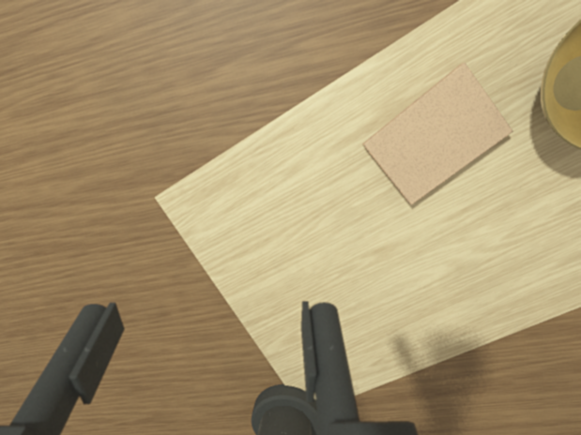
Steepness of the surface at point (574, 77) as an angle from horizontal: 0°
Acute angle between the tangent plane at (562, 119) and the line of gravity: 40°
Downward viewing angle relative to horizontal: 73°
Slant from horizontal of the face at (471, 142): 0°
